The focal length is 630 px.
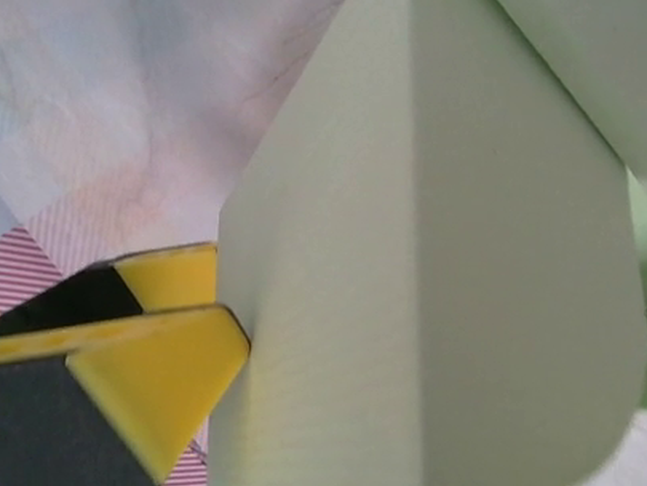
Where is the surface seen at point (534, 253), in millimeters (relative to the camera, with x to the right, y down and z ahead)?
(31, 1, 90)

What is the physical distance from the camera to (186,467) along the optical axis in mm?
876

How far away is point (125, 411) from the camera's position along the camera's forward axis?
0.453 feet

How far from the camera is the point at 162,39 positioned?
26.5 centimetres

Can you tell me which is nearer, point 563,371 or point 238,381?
point 563,371

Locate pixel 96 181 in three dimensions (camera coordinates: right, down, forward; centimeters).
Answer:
(-15.1, -4.0, 43.6)

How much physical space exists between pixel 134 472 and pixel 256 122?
149 mm

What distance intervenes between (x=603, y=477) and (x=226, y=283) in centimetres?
15.9

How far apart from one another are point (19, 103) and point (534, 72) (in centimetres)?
42.8

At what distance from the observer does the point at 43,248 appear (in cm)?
70.6

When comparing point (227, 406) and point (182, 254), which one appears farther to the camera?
point (182, 254)

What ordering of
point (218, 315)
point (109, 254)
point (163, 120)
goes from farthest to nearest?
point (109, 254), point (163, 120), point (218, 315)

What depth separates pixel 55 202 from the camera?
546 mm

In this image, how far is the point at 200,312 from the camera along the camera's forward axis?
0.508 feet

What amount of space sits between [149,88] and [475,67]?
0.230 metres

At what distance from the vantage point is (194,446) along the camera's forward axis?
0.862 m

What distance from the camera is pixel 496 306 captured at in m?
0.087
